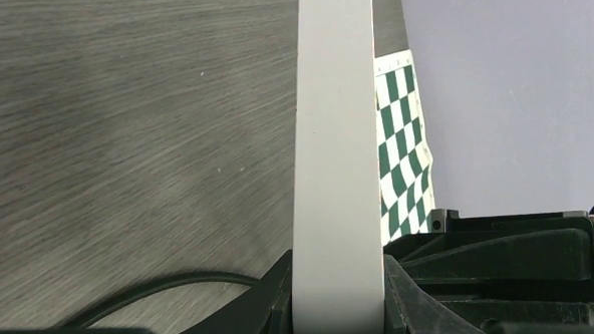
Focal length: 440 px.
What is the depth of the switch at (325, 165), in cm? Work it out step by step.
Physical span ≈ 2.2 cm
Endpoints: (295, 165), (377, 165)
Span in pixels = 377 - 295 = 82 px
Distance from the camera = focal length × physical span / span in pixels = 440 × 2.2 / 82 = 11.8 cm
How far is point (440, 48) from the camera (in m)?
0.639
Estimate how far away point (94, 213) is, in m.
0.200
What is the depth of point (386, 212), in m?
0.527
